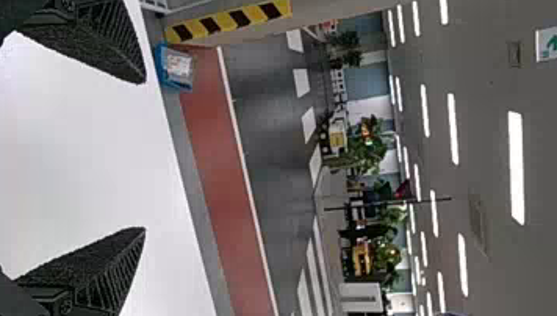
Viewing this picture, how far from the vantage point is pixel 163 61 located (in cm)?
191.3

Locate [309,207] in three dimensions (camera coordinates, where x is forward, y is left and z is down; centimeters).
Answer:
(621.2, -55.2, 89.9)

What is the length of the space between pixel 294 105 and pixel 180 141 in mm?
4260

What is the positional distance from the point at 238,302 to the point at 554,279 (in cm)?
299.2

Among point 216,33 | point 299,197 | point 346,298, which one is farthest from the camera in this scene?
point 346,298

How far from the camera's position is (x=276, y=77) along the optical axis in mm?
5030

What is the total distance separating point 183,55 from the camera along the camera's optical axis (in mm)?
1997

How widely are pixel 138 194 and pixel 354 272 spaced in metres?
9.176

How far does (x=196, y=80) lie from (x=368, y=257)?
7766 mm

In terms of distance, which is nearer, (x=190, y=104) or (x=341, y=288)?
(x=190, y=104)

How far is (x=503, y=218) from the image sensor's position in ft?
14.060

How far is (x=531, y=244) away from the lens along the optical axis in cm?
362.2

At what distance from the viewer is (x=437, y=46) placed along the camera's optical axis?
6.349m

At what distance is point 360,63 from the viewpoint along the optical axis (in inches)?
413.49

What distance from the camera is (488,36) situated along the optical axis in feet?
13.115

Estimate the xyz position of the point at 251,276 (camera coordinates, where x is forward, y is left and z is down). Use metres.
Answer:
(3.038, 0.247, 1.058)

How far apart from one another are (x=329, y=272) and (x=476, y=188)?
10.827 ft

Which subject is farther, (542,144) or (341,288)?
(341,288)

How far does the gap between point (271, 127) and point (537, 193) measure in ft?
9.636

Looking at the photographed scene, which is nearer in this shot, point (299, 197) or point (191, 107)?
point (191, 107)

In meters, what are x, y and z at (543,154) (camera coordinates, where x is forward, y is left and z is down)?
(3.129, -2.445, -0.036)

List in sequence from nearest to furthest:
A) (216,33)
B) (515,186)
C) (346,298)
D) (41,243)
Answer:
1. (41,243)
2. (216,33)
3. (515,186)
4. (346,298)

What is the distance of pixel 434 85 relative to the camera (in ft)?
22.993
